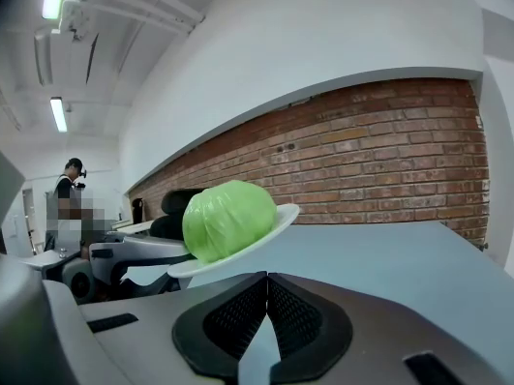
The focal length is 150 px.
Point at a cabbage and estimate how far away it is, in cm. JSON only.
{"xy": [227, 219], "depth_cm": 10.2}
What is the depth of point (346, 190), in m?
0.649
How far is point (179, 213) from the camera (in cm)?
76.3
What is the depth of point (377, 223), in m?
0.588
